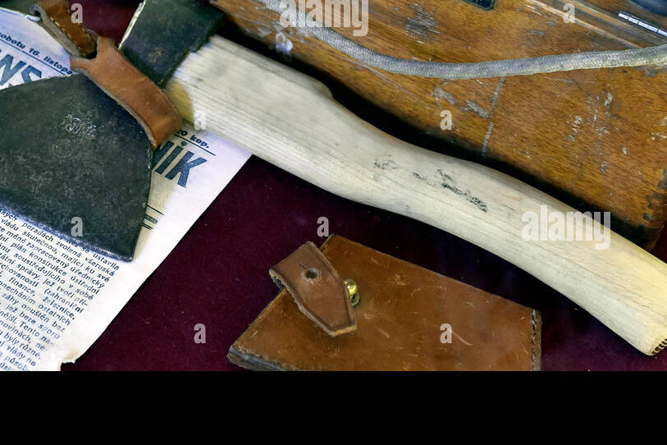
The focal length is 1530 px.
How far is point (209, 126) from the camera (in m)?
0.73
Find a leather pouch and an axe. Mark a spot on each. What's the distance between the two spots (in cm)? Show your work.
Leather pouch: at (381, 317), depth ~ 67.7 cm
Axe: at (288, 132), depth ~ 71.5 cm
Difference across the image ~ 9.0 cm
Depth difference = 71.5 - 67.7 = 3.8 cm
Distance = sqrt(difference across the image**2 + depth difference**2) = sqrt(9.0**2 + 3.8**2) = 9.8 cm
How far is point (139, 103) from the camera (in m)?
0.72
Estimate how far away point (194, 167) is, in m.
0.73
